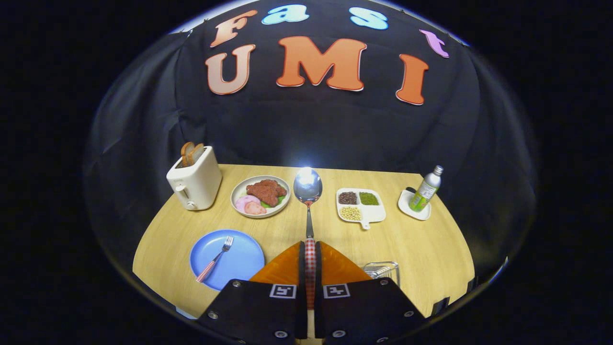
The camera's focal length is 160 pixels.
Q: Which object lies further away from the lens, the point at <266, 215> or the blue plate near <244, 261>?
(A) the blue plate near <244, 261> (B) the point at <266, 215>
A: B
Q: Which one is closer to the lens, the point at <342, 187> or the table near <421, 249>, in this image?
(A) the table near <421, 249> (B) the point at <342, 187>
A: A
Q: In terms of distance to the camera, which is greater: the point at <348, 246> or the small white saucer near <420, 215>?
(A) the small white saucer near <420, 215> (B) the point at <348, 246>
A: A
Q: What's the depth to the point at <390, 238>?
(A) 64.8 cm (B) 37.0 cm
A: B
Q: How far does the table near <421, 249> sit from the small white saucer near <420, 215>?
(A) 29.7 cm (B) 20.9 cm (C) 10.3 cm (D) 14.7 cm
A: D
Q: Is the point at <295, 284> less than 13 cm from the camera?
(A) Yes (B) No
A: A
